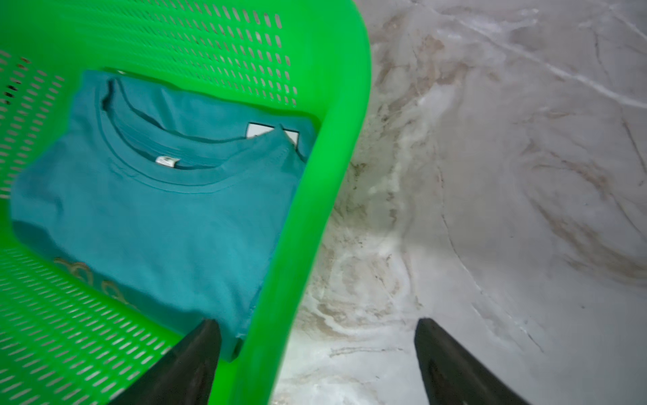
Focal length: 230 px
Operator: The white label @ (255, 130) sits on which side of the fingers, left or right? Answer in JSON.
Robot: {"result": "left"}
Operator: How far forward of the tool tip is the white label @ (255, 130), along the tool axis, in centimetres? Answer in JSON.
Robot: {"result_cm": 13.4}
